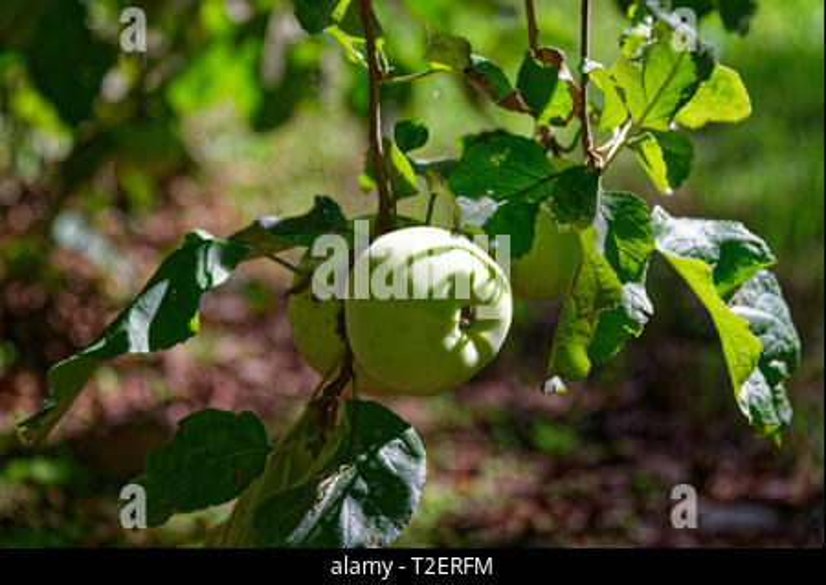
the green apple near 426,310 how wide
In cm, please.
I'd put it at 6.5 cm.
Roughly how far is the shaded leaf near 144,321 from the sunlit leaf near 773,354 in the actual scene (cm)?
Around 27.5 cm.
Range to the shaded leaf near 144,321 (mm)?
It's roughly 580 mm from the lens.
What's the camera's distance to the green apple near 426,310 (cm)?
Depth: 54.9 cm.
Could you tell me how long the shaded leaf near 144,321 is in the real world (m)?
Looks like 0.117 m.
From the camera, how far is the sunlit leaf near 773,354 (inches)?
It's roughly 24.8 in from the lens.
